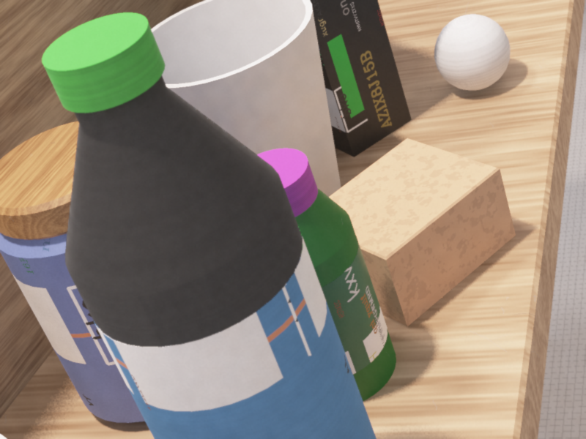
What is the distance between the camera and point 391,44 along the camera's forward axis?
0.70m

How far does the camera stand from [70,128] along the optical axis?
18.46 inches

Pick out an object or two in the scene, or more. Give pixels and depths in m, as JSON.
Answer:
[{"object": "bottle", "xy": [193, 257], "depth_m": 0.315}, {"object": "box", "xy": [425, 223], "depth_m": 0.478}]

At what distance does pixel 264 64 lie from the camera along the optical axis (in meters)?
0.51

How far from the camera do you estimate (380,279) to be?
1.579 feet

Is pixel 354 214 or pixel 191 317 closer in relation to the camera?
pixel 191 317

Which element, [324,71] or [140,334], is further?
[324,71]

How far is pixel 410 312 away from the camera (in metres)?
0.49

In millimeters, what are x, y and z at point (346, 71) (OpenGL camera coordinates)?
(27, 74, -586)

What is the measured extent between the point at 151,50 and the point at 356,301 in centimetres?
16.3

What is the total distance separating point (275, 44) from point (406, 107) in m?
0.08

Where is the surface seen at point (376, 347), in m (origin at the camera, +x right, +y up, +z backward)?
(0.032, -0.050, -0.454)

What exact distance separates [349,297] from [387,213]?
67 millimetres

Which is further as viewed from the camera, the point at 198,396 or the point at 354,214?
the point at 354,214

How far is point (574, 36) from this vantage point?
0.67m

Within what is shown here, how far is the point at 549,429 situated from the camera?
66.18 inches

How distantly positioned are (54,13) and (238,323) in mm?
270

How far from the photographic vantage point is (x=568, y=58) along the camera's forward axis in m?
0.64
